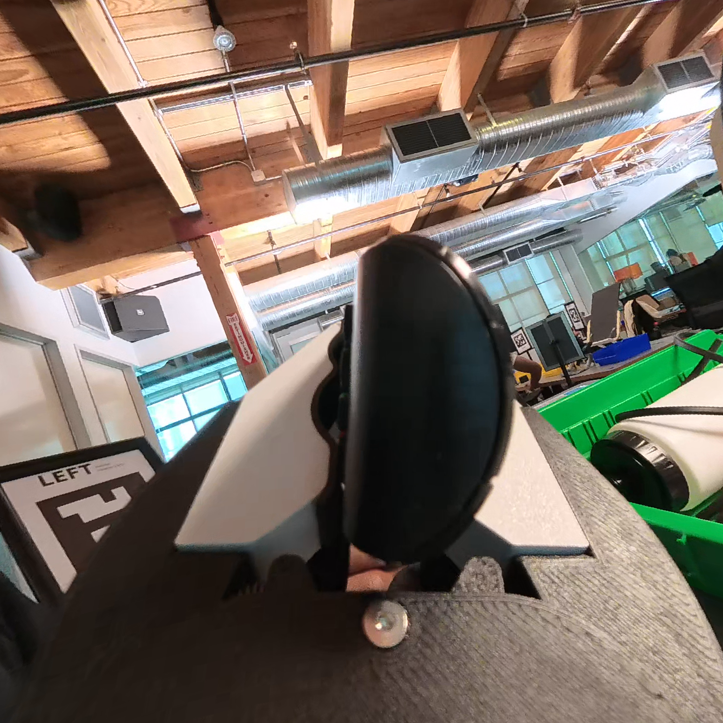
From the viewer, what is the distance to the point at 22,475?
1.904ft

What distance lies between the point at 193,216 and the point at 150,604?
146.31 inches

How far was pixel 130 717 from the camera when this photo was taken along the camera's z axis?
4.4cm

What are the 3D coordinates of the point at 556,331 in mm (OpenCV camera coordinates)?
(1187, -180, 2189)

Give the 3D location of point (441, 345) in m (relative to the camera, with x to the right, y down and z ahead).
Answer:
(0.013, -0.002, 0.058)

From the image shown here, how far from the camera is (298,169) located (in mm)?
2830

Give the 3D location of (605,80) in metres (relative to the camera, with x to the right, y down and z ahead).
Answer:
(2.629, -2.998, 3.869)

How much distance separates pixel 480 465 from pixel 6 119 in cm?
273.1

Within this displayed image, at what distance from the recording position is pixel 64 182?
9.784 feet

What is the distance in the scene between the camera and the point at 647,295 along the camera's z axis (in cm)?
406.8

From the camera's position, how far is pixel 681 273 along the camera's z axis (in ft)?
10.313

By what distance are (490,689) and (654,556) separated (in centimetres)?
3.8

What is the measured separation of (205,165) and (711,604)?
3916 mm

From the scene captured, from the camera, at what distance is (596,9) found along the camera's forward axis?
2.374m

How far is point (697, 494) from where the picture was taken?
0.789 ft

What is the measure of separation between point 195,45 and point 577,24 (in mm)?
3146

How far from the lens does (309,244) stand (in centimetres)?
502.0

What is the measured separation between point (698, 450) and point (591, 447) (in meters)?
0.079
